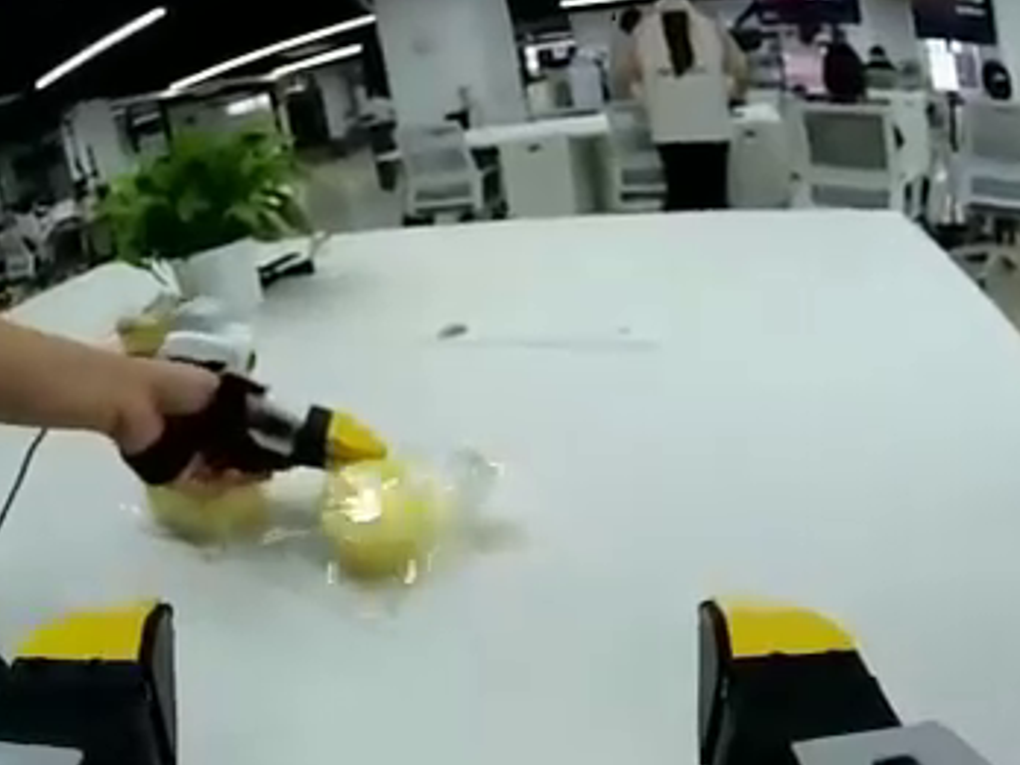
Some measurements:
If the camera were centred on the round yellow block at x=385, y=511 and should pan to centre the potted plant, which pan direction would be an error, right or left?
Right.
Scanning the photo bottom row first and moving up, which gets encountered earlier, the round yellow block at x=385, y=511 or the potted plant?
The round yellow block.
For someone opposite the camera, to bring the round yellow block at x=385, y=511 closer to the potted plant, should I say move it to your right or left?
Right.
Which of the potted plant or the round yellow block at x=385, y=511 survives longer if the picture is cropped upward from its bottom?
The potted plant.
